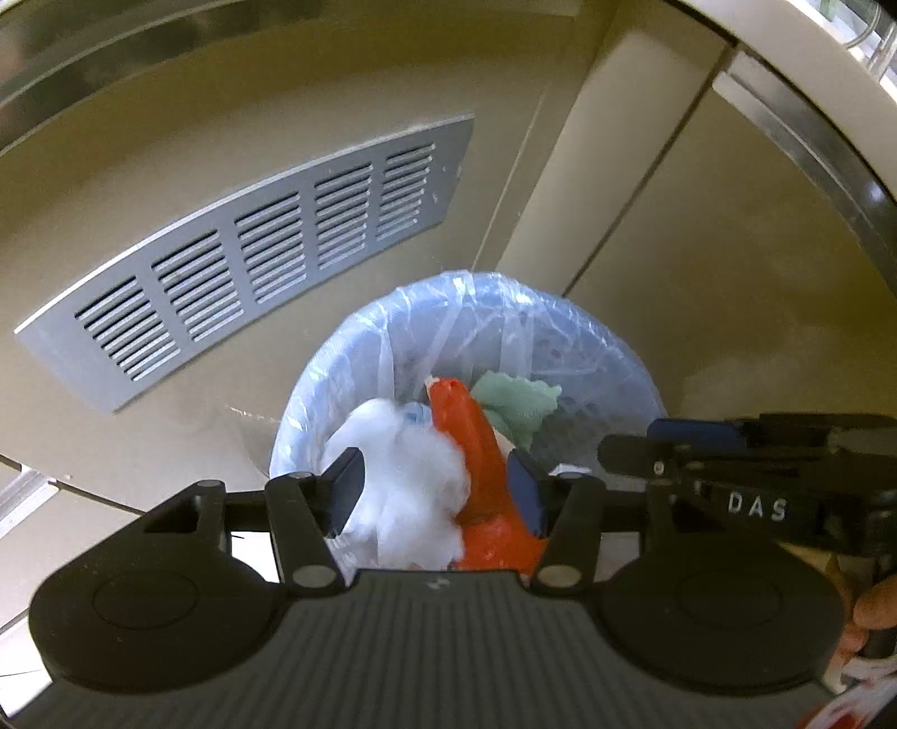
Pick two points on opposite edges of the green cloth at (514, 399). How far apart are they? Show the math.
Actual size ≈ 6.3 cm
Edges: (480, 376), (544, 420)
Size in pixels = sqrt((544 - 480)^2 + (420 - 376)^2) = 78 px
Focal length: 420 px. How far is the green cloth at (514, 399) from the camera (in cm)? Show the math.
Depth = focal length * actual size / size in pixels = 420 * 6.3 / 78 = 33.9 cm
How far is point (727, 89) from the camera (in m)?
0.154
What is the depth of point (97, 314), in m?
0.121
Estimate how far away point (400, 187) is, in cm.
20.2
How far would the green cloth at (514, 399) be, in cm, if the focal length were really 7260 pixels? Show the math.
Depth = focal length * actual size / size in pixels = 7260 * 6.3 / 78 = 586.4 cm
